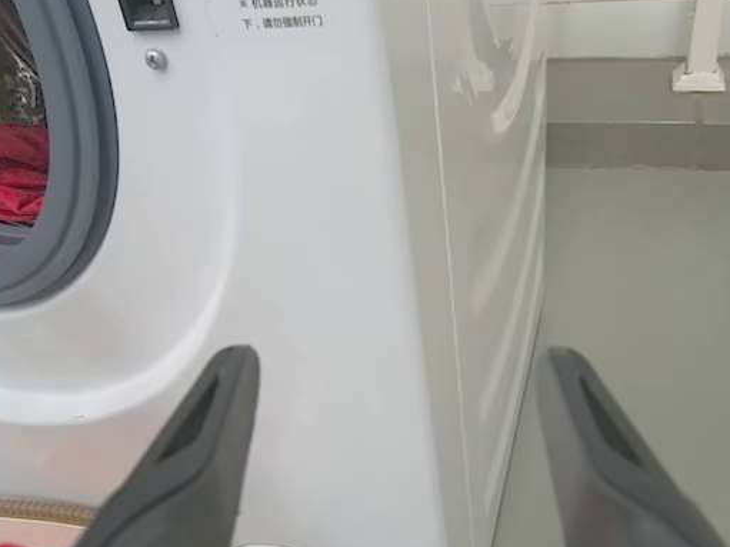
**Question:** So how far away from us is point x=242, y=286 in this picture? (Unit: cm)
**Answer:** 29.6

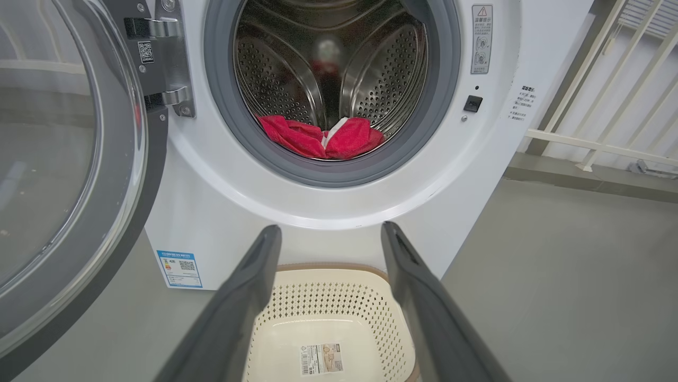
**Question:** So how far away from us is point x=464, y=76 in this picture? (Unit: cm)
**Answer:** 33.7

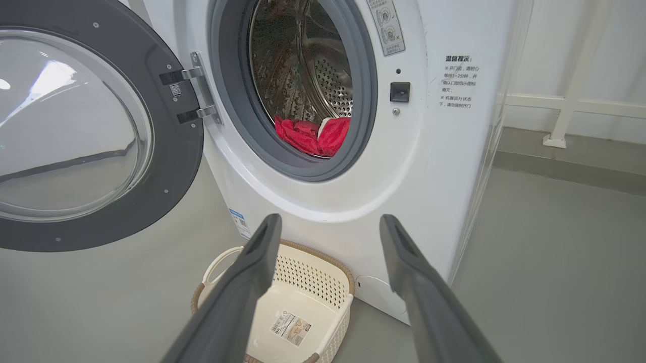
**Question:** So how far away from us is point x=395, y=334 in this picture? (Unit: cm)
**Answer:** 46.9

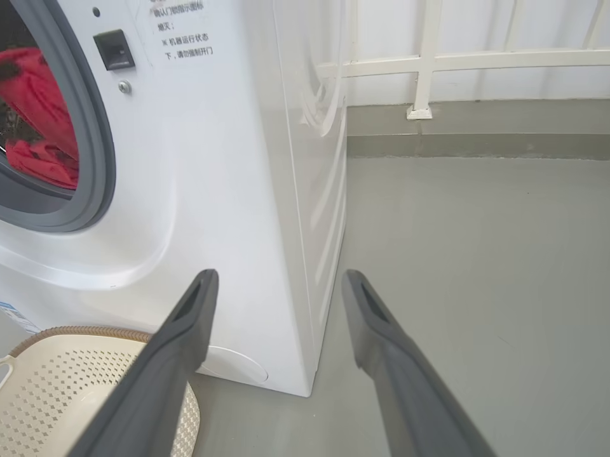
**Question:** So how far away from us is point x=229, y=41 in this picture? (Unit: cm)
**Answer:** 14.7

